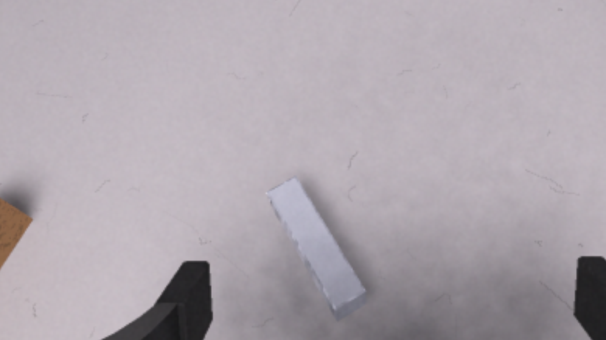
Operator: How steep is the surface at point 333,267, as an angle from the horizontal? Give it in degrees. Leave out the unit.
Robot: 0
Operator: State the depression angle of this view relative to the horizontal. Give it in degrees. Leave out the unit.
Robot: 67
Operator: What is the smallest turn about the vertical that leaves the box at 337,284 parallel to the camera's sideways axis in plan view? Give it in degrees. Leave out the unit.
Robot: 61
